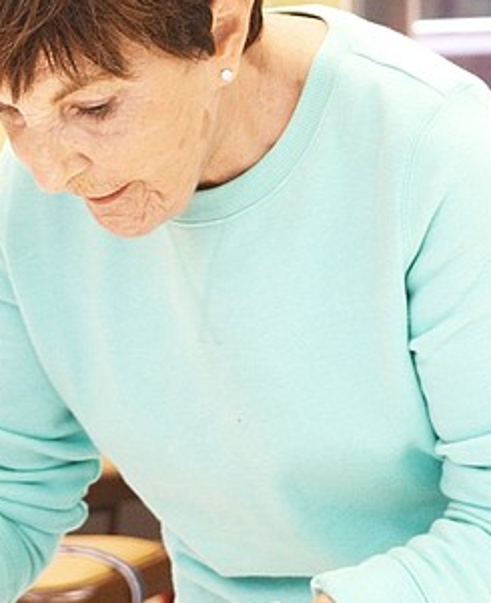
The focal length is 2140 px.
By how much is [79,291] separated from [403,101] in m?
0.32

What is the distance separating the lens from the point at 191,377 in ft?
5.65

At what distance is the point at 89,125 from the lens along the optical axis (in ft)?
4.99

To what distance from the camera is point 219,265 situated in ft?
5.58

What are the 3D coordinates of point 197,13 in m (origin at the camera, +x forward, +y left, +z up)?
(1.49, 0.03, 0.20)

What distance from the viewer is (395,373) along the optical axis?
1658 millimetres

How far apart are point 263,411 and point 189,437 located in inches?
2.9

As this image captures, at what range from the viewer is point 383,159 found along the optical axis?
5.42 ft

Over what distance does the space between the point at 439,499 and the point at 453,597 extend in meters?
0.16

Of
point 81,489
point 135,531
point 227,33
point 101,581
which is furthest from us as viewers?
point 135,531

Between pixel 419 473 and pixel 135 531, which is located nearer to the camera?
pixel 419 473

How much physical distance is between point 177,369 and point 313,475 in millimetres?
141

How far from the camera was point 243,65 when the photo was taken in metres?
1.69

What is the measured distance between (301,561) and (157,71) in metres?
0.46

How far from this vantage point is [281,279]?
169cm

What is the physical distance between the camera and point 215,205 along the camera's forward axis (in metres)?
1.70

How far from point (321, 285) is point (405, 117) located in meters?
0.15

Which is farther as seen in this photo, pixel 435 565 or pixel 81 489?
pixel 81 489

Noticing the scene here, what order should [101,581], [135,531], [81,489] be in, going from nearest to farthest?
[81,489] → [101,581] → [135,531]

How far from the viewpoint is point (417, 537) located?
64.8 inches

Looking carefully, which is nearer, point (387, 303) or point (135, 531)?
point (387, 303)

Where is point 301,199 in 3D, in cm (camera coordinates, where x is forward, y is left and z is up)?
(168, -4, 8)

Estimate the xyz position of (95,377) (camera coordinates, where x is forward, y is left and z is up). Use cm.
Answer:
(179, 13, -6)
